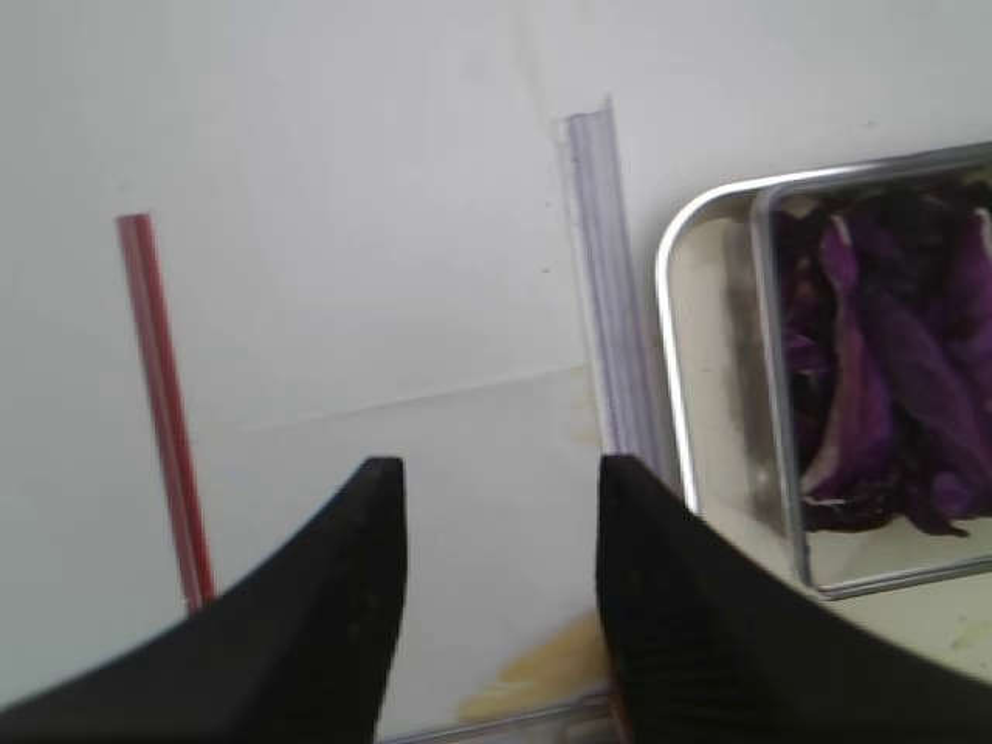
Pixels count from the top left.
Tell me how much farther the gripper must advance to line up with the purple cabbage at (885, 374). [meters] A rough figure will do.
I'd say 0.13 m.
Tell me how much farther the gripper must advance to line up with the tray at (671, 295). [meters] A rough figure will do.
I'd say 0.17 m.
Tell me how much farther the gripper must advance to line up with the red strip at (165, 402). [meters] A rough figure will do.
I'd say 0.15 m.
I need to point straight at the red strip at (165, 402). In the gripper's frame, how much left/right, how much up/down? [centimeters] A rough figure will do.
Shift 12 cm left and 6 cm down.
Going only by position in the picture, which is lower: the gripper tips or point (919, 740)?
In the picture, point (919, 740) appears lower than the gripper tips.
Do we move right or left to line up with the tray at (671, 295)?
It's right for the tray at (671, 295).
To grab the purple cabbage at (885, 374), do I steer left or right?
For the purple cabbage at (885, 374), it's right.
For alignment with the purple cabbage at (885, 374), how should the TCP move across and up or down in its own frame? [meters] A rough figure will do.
You'd move 0.13 m right and 0.04 m down.
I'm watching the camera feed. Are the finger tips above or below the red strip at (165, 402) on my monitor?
In the photo, the finger tips are below the red strip at (165, 402).
